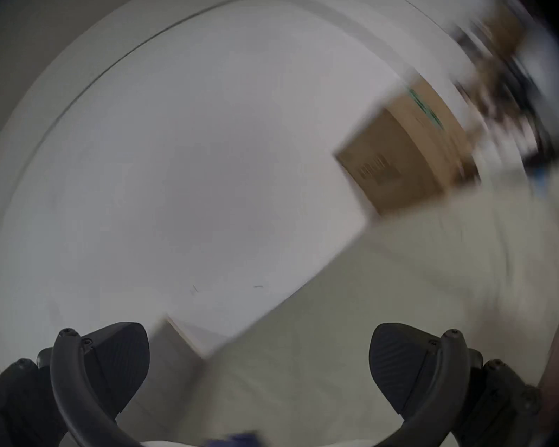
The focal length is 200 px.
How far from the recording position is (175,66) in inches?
46.81

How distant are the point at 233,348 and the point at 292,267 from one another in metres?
0.598

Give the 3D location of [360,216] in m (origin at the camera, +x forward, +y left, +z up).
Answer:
(1.283, -0.543, 0.051)

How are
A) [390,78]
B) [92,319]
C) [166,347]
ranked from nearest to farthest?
1. [166,347]
2. [92,319]
3. [390,78]

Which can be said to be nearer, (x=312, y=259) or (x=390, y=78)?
(x=312, y=259)

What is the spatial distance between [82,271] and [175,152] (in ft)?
3.790

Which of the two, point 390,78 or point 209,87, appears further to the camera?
point 390,78

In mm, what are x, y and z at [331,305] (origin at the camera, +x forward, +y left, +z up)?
(769, -221, -337)

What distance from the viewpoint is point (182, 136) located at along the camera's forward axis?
45.54 inches

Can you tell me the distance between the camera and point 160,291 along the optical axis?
106.0 cm

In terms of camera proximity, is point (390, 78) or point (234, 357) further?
point (390, 78)

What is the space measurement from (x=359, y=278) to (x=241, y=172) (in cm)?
88.6

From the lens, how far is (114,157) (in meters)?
1.073

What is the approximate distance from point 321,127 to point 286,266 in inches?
38.58

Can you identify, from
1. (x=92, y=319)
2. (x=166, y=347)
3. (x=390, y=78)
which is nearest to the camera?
(x=166, y=347)

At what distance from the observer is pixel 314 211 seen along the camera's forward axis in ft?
4.067

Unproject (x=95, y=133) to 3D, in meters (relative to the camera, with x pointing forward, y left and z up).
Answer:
(1.055, 1.482, 0.784)

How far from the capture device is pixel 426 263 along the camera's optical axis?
0.540 m

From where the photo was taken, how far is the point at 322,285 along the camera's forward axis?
3.292 feet

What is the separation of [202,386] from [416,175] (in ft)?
4.842

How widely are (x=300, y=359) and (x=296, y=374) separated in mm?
69

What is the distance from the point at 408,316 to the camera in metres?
0.433

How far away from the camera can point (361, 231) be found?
1.247 meters
